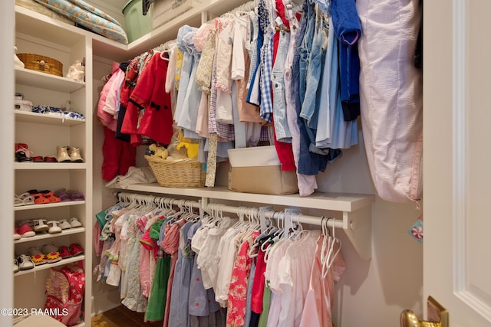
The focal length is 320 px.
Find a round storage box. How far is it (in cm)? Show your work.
Position in the image: (41, 63)
Opposite edges: (17, 56), (62, 70)
Span in the image = sqrt((62 - 17)^2 + (70 - 56)^2) = 47 px
Actual span: about 28.1 cm
Distance from the camera = focal length * actual span / span in the image = 320 * 28.1 / 47 = 191.3 cm
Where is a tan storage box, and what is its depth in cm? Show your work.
Position in the image: (259, 172)
Opposite edges: (229, 158), (298, 185)
Span in the image = sqrt((298 - 229)^2 + (185 - 158)^2) = 74 px
Actual span: about 33.8 cm
Distance from the camera = focal length * actual span / span in the image = 320 * 33.8 / 74 = 146.2 cm
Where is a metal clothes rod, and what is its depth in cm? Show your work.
Position in the image: (226, 209)
Opposite edges: (116, 194), (341, 224)
Span in the image = sqrt((341 - 116)^2 + (224 - 194)^2) = 227 px
Actual span: about 117.2 cm
Distance from the camera = focal length * actual span / span in the image = 320 * 117.2 / 227 = 165.2 cm
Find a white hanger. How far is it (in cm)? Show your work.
Position in the image: (329, 250)
Opposite edges: (324, 277), (334, 218)
Span in the image = sqrt((334 - 324)^2 + (277 - 218)^2) = 60 px
Actual span: about 24.7 cm
Distance from the camera = focal length * actual span / span in the image = 320 * 24.7 / 60 = 131.7 cm
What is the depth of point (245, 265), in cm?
137.6
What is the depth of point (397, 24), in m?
1.015
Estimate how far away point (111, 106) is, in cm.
207.3
